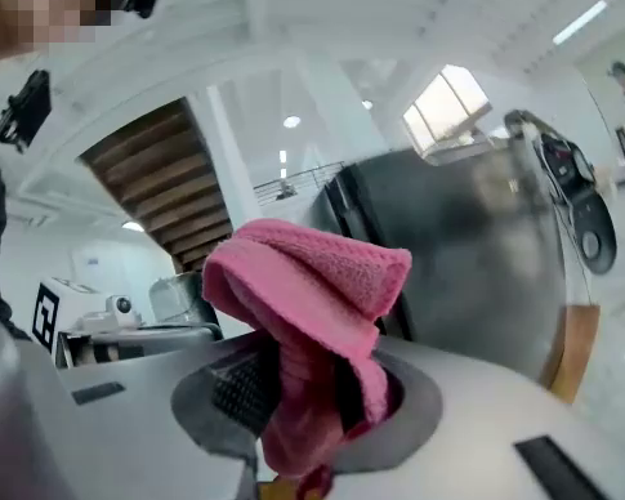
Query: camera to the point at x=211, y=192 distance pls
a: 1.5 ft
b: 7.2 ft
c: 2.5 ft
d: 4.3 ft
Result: b
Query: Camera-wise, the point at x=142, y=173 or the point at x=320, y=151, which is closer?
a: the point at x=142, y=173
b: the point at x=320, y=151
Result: a
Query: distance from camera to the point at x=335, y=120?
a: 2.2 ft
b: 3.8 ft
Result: b
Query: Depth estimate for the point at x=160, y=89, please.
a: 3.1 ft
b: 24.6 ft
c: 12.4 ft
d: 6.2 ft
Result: a
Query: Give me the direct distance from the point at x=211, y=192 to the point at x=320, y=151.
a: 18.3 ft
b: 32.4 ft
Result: a
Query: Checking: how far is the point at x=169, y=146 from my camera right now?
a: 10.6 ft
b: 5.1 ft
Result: b
